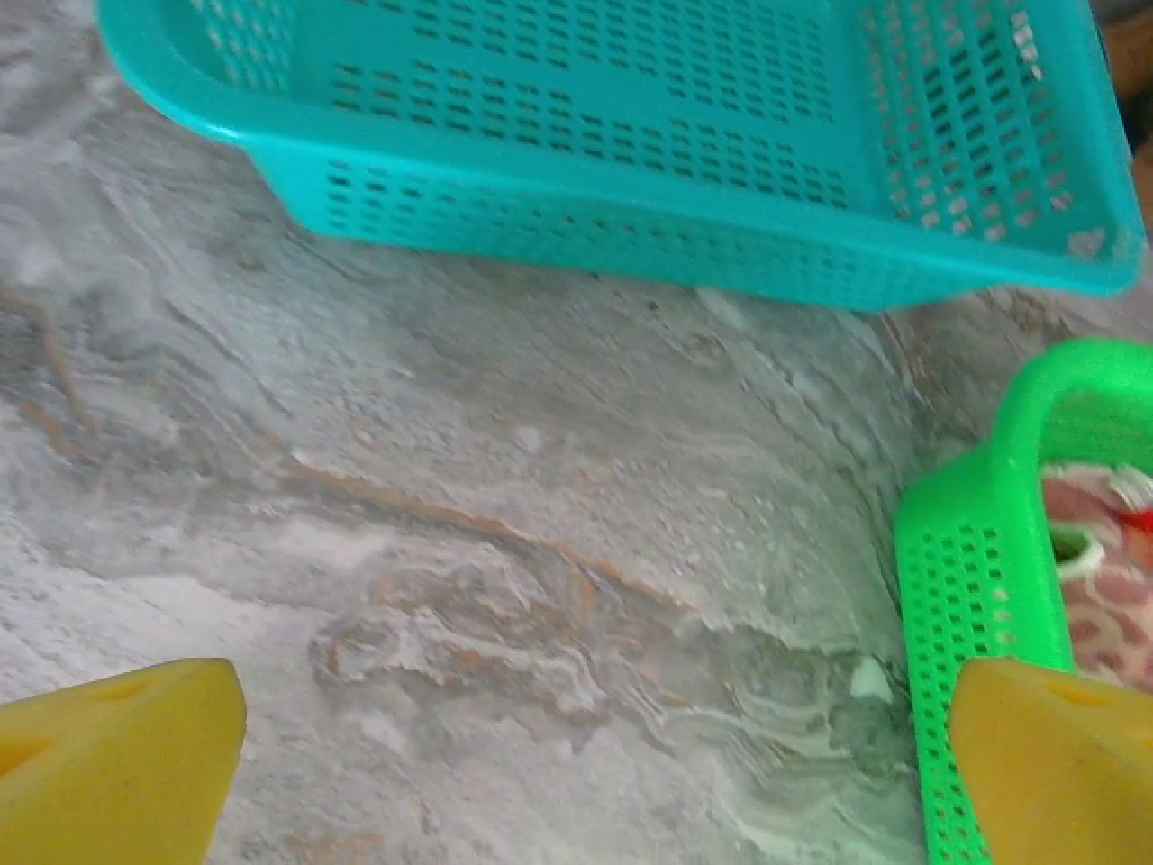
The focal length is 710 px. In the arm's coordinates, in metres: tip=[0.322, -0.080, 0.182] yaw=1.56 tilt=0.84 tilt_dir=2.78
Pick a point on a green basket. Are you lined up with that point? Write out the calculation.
Green basket: pixel (973, 597)
Where the gripper would land if lowered vertically: (424, 683)
Offset right in the image: about 0.184 m
Offset up in the image: about 0.029 m
Image right, in the arm's axes = (cos(yaw), sin(yaw)) = (cos(1.56), sin(1.56)) = (0.011, 1.000)
Image up, in the arm's axes = (-sin(yaw), cos(yaw)) = (-1.000, 0.011)
Move = offset right * image right + offset up * image up = 0.184 * (0.011, 1.000) + 0.029 * (-1.000, 0.011) = (-0.027, 0.184) m
Target = tip + move = (0.322, -0.080) + (-0.027, 0.184) = (0.295, 0.104) m
Length of the move = sqrt((-0.027)^2 + 0.184^2) = 0.186 m
Lined up (within 0.02 m)? 0.186 >= 0.02, so no
